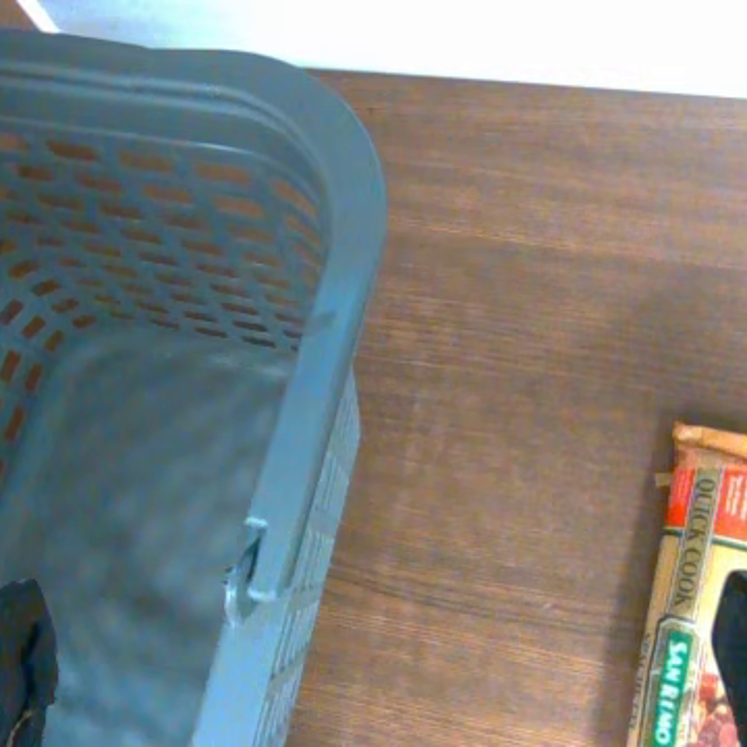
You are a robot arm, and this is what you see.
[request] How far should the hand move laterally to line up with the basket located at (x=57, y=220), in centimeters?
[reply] left by 17.7 centimeters
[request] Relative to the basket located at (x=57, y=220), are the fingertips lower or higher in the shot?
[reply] lower
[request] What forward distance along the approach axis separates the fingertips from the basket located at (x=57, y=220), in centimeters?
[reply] 28.8 centimeters
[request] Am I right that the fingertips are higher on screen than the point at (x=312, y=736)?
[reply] yes
